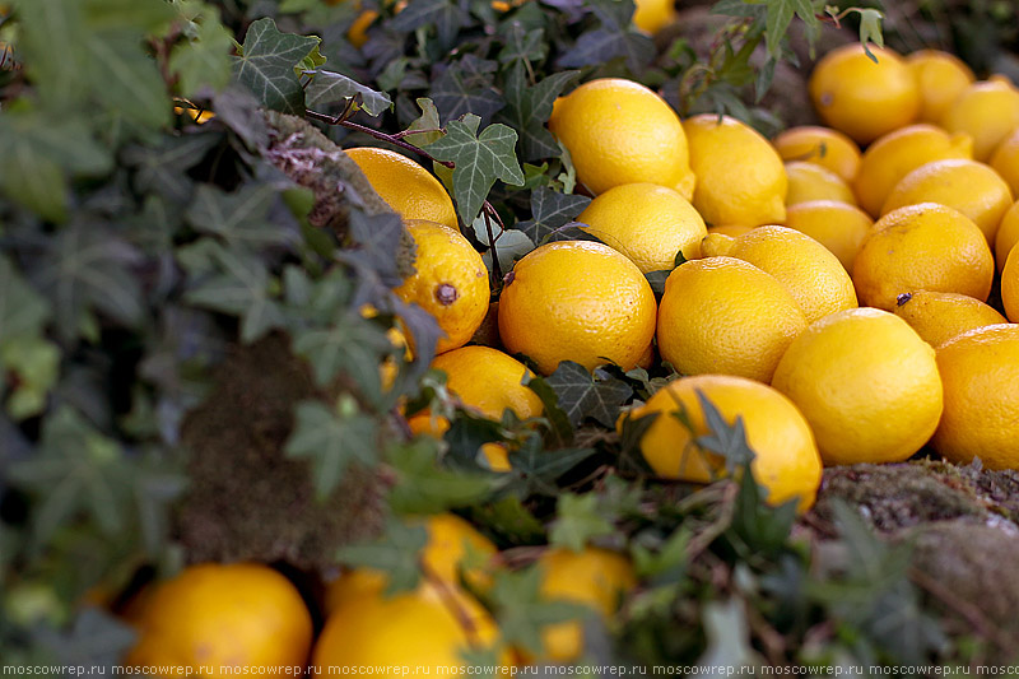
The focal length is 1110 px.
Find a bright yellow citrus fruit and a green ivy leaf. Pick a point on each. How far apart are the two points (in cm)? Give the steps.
Bright yellow citrus fruit: at (405, 633), depth ≈ 37.1 cm
Green ivy leaf: at (478, 161), depth ≈ 53.7 cm
Offset in the image plane ≈ 18.6 cm
Depth offset = 53.7 − 37.1 = 16.6 cm
Distance = √(offset in the image plane² + depth offset²) = √(18.6² + 16.6²) = 24.9 cm
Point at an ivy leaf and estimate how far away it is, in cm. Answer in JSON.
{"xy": [238, 215], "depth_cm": 39.2}
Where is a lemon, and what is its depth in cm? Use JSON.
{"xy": [761, 428], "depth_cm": 42.5}
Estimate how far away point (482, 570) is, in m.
0.39
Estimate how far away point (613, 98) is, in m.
0.62
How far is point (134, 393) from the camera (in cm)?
37.0
